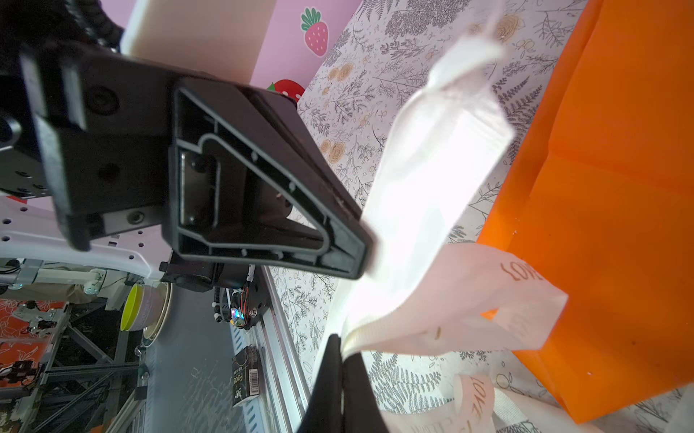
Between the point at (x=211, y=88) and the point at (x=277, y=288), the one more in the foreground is the point at (x=211, y=88).
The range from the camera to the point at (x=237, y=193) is 4 inches.
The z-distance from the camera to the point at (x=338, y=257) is 3 inches.
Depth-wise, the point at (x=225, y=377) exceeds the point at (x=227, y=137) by 14 inches.
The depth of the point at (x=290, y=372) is 13 inches.
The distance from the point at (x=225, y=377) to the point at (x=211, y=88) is 19 inches.
